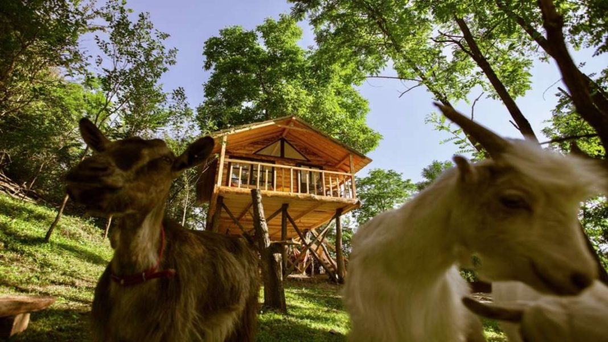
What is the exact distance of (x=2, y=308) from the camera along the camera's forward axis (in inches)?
118

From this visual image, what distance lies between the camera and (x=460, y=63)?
8.98m

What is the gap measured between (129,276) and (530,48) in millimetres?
9863

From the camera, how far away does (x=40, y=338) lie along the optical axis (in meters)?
3.69

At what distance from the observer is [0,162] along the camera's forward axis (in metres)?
15.5

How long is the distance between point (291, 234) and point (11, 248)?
15.0 m

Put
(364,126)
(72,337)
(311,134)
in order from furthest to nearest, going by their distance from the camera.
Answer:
(364,126), (311,134), (72,337)

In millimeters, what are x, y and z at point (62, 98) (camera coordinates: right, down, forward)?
(-9717, -2907, 12219)

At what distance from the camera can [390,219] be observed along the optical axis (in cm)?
214

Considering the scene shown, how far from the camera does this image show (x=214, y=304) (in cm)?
266

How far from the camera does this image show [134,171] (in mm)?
2035

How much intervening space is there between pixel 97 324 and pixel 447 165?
18.7 metres

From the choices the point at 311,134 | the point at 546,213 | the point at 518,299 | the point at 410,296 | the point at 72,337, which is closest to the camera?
the point at 546,213

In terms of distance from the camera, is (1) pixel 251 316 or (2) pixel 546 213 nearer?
(2) pixel 546 213

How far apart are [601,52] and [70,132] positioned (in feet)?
63.6

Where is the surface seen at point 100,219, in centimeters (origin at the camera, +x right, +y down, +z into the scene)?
(-1435, 345, 2142)

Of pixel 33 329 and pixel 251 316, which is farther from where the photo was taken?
pixel 33 329

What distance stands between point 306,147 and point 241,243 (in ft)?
46.5

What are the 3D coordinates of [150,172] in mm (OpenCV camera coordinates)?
(-1103, 12, 2176)

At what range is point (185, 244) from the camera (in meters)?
2.75

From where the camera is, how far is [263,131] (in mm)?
15703

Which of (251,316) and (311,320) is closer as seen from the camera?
(251,316)

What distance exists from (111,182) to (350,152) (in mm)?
13946
